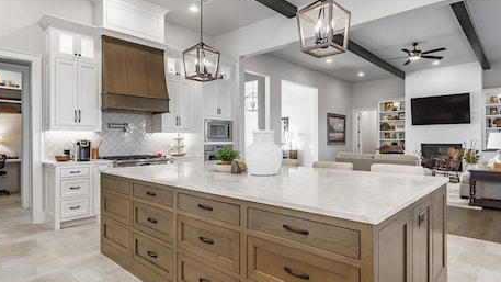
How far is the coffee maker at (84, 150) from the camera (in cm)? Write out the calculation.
Edge pixels: (83, 139), (83, 161)
Physical size ~ 31.1 cm
Apparent size = 161 - 139 = 22 px
Focal length ~ 310 px
Depth = focal length * physical size / apparent size = 310 * 31.1 / 22 = 438.2 cm
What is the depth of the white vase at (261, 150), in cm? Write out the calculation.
Edge pixels: (263, 130), (263, 176)
Physical size ~ 35.7 cm
Apparent size = 176 - 130 = 46 px
Depth = focal length * physical size / apparent size = 310 * 35.7 / 46 = 240.6 cm
